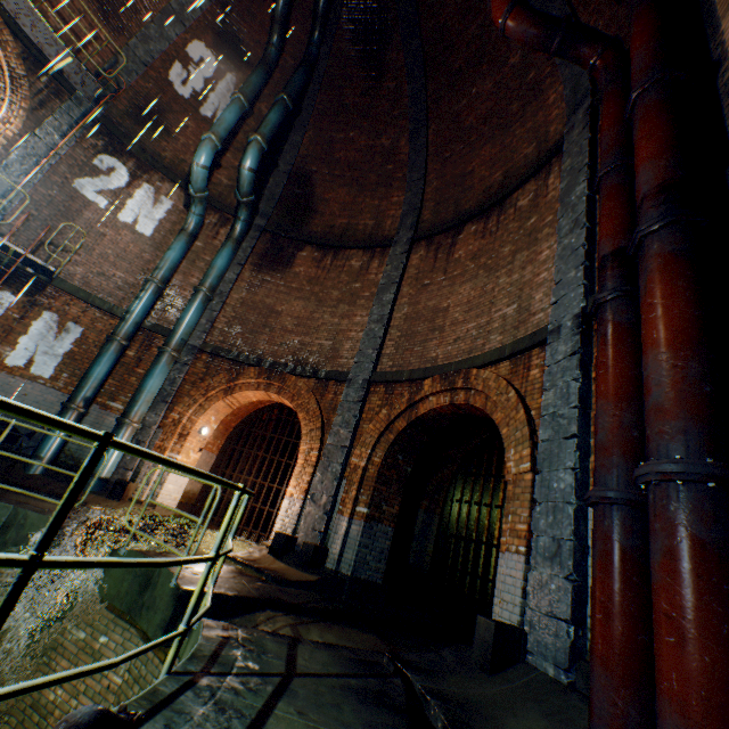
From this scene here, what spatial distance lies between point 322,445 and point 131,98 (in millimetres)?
12352

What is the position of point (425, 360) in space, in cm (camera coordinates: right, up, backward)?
(146, 10, -873)

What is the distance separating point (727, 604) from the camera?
6.17 feet

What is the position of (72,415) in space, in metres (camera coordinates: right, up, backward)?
(-7.23, -1.25, -9.02)

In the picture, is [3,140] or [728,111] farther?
[3,140]

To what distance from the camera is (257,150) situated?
10906mm

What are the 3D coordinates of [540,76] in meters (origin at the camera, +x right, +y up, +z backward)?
(4.52, 7.38, -9.35)

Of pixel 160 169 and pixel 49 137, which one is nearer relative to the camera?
pixel 49 137

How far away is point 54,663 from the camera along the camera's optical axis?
17.6 feet

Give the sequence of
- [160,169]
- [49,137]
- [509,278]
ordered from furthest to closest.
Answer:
[160,169]
[49,137]
[509,278]

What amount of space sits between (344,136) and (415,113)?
2.75 metres

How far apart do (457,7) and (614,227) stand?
11613 millimetres

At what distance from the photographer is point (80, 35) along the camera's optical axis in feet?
33.7

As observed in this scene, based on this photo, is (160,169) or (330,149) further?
(330,149)

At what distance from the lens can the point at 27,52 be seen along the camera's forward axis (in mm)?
9398

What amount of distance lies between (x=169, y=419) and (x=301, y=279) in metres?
5.91

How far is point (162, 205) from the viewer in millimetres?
11820

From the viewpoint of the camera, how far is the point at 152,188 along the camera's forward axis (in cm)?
1170

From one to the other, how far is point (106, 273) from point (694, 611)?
13211mm

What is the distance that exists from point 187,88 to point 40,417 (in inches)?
603

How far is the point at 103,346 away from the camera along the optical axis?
32.3ft

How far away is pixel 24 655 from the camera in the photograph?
544cm

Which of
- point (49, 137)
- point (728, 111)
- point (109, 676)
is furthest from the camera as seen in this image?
point (49, 137)
